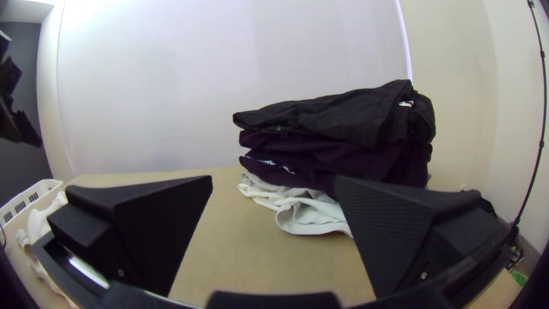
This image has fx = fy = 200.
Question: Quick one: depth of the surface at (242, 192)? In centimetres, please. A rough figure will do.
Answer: 38 cm

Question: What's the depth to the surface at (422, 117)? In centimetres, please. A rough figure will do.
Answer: 18 cm

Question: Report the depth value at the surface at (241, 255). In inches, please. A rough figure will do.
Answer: 9 in

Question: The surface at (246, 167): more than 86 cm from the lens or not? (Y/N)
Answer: N

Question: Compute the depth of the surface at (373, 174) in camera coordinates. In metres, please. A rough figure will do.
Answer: 0.21 m

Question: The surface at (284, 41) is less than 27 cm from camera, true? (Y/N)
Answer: N

